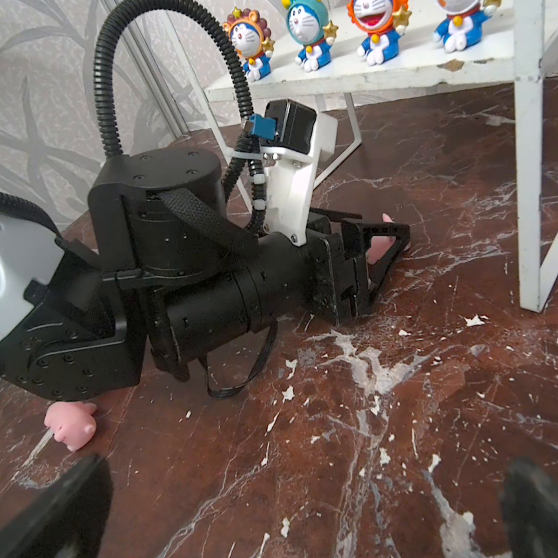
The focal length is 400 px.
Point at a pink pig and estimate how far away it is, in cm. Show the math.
Pixel: (70, 421)
Edges: (44, 424), (96, 427)
Size in pixels = √((96 − 44)² + (427 − 424)²) = 52 px
Real size ≈ 4.0 cm
Distance = focal length × real size / size in pixels = 400 × 4.0 / 52 = 30.8 cm
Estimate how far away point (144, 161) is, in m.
0.23
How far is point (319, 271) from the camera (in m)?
0.28
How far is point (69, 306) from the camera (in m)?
0.22
